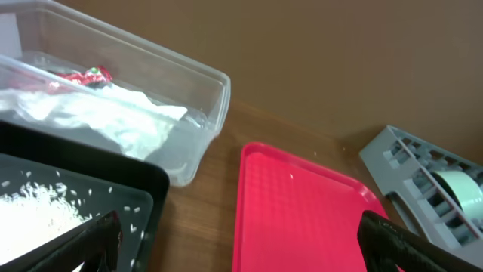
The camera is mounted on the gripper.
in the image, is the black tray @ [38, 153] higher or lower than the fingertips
Higher.
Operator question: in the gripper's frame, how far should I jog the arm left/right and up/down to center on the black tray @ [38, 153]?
226 millimetres left; 63 millimetres down.
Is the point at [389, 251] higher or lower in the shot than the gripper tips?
Lower.
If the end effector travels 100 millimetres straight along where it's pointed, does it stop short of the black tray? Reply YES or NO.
YES.
